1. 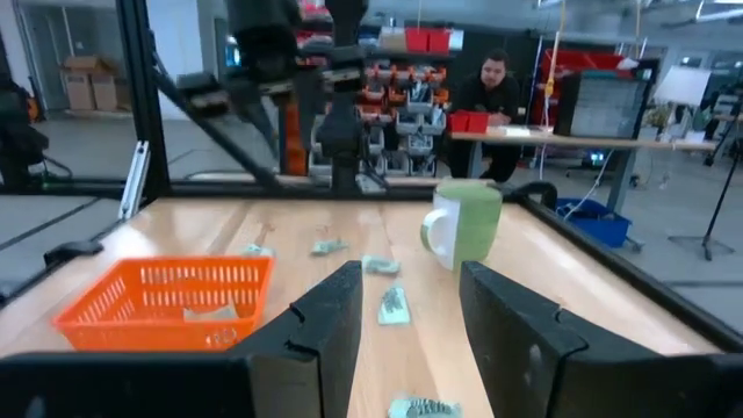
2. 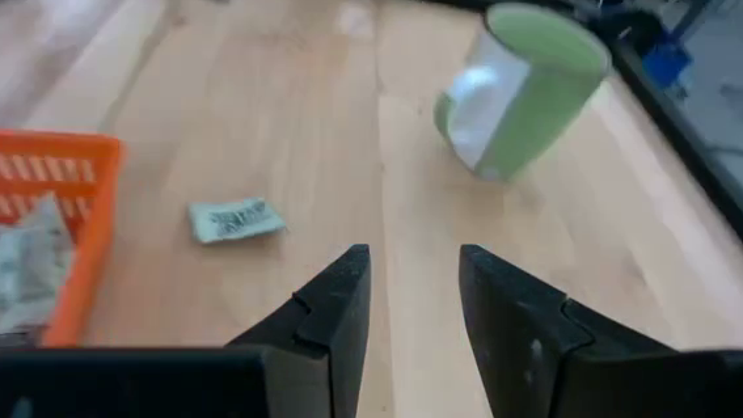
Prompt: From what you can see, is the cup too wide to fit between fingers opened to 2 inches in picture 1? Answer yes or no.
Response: yes

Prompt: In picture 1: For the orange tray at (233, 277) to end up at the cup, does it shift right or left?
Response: right

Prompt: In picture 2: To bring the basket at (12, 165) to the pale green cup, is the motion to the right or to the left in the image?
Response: right

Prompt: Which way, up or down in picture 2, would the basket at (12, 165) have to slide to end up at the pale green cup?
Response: up

